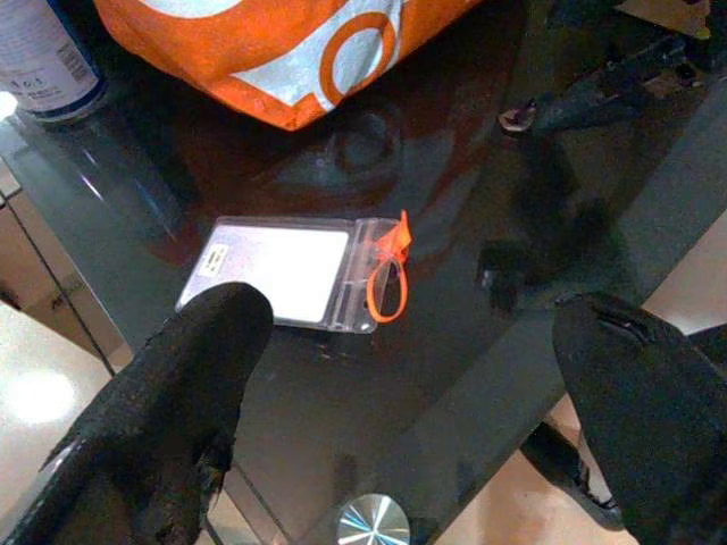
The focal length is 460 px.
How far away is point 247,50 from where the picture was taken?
9.60 inches

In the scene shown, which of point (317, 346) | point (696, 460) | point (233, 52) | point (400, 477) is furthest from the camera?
point (233, 52)

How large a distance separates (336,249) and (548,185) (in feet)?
0.369

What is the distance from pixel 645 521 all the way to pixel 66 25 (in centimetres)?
36.8

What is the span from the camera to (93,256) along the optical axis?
0.793 feet

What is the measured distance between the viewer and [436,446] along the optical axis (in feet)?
0.583

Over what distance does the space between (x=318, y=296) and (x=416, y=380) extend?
0.057m

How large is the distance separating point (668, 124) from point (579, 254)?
9.9cm

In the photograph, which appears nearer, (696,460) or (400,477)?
(696,460)

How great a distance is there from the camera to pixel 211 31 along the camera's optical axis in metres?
0.228

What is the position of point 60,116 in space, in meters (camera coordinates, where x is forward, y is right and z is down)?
(0.309, -0.205, -0.107)

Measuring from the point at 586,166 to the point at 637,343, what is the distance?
0.615ft

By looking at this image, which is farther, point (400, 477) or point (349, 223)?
point (349, 223)

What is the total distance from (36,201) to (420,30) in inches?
10.10

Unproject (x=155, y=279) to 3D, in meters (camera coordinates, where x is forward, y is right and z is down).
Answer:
(0.231, -0.105, 0.003)

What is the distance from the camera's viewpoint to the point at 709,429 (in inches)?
2.41

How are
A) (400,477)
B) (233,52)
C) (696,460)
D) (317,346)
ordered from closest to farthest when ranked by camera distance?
(696,460) → (400,477) → (317,346) → (233,52)

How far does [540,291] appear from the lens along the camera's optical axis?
20.8 cm

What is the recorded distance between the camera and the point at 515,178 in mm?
238

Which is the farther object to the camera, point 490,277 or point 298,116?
point 298,116

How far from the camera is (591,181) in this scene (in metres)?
0.233

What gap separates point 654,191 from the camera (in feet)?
0.745

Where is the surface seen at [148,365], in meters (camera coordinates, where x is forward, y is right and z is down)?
(0.066, -0.031, 0.013)
